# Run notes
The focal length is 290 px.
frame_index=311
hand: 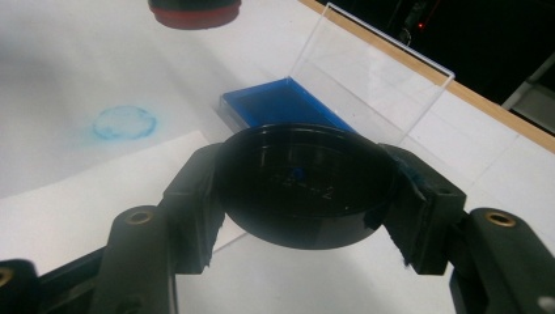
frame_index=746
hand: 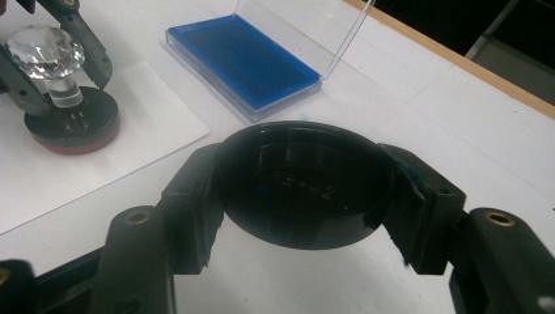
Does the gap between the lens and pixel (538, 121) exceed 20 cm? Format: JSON {"estimate": true}
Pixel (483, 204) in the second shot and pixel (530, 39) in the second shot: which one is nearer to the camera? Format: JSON {"estimate": "pixel (483, 204) in the second shot"}
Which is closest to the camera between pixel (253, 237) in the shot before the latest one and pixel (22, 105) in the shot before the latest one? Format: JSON {"estimate": "pixel (253, 237) in the shot before the latest one"}
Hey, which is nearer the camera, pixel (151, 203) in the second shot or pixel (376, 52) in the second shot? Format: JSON {"estimate": "pixel (151, 203) in the second shot"}
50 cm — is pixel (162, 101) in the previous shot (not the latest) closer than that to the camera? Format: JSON {"estimate": true}
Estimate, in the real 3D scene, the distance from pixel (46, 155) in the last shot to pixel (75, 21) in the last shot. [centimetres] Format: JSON {"estimate_cm": 8.5}
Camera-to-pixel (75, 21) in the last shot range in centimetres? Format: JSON {"estimate_cm": 17.2}
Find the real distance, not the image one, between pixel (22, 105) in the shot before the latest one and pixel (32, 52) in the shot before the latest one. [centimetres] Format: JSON {"estimate_cm": 8.8}
